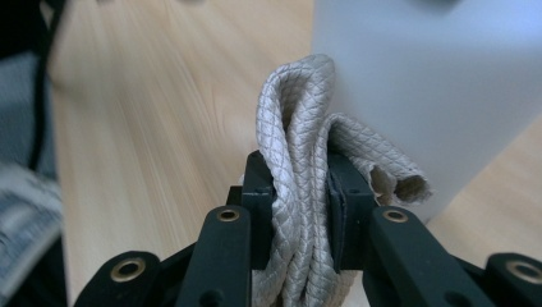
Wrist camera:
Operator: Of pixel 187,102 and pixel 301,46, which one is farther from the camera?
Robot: pixel 301,46
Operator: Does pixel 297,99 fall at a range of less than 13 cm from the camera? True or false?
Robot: true
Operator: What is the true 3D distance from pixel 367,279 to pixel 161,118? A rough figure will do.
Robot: 19 cm
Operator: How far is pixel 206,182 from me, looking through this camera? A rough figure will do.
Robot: 18 cm
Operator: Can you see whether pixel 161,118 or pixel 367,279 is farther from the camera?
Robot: pixel 161,118
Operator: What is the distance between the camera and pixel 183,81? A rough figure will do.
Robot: 25 cm
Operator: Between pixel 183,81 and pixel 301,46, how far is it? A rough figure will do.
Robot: 12 cm
